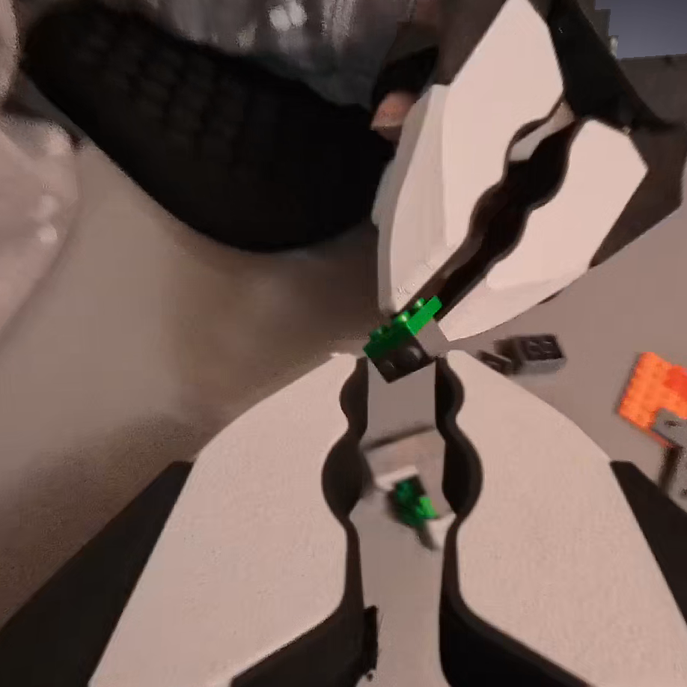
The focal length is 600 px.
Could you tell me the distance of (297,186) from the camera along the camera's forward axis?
282 millimetres

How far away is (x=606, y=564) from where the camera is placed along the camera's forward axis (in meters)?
0.071

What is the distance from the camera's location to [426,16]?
254 millimetres

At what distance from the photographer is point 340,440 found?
0.099 m

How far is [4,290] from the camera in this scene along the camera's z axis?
0.219m

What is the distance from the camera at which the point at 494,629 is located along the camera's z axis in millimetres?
65
